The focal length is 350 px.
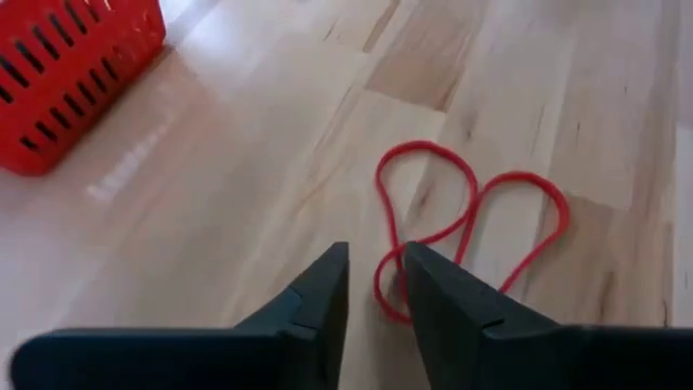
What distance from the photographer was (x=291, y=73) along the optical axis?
161 mm

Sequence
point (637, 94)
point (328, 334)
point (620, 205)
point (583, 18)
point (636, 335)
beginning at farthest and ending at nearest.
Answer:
point (583, 18), point (637, 94), point (620, 205), point (328, 334), point (636, 335)

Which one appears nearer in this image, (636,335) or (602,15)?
(636,335)

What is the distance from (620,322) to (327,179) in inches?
4.21

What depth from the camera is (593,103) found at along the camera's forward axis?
0.148 m

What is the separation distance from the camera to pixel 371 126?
0.146 metres

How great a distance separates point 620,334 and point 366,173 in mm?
105

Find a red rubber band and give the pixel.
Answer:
[381, 295]

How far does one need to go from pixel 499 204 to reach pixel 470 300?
70 mm

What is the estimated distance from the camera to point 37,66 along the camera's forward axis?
11.9 cm

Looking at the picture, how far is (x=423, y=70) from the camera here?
0.524 feet

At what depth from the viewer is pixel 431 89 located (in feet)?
0.506

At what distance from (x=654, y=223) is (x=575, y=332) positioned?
0.118 meters

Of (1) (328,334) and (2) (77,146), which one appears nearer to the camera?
(1) (328,334)

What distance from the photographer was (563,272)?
0.116 metres

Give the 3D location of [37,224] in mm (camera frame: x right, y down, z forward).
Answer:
(-115, 10, 129)

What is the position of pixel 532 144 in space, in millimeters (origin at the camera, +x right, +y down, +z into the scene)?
(73, -21, 139)

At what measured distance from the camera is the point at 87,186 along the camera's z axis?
5.34 inches
